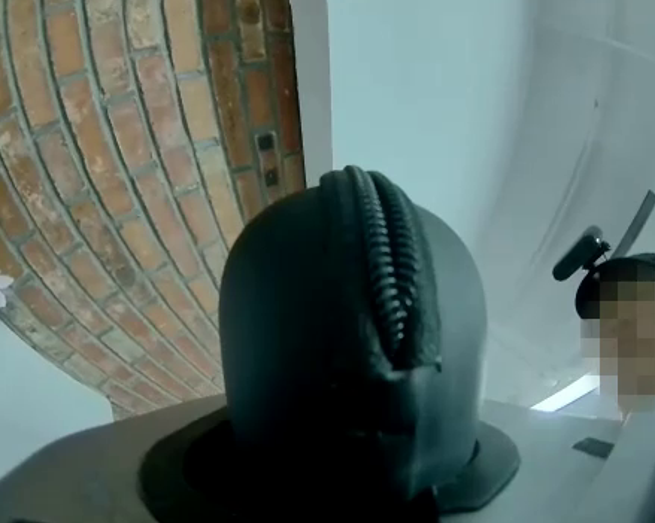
What's the depth to point 197,383? Answer: Close to 58.3 cm.
How much greater is the camera distance to point 518,154 than to point 185,140? Answer: 91.7 cm.
does the camera sit more than 30 cm from point 208,352
Return a boolean. Answer: True
does the camera sit more than 70 cm from point 279,84
Return a boolean. Answer: False
How far back from the lens is point 479,106? Answer: Approximately 62.7 cm.
So how far away from us is point 382,106 in this picture? Answer: Roughly 38.0 cm from the viewpoint.
Give an estimate of the distance between point 518,154 and point 197,383. Answer: About 218.2 cm.
How far is point 382,106 from point 185,140? Answer: approx 35.6 cm
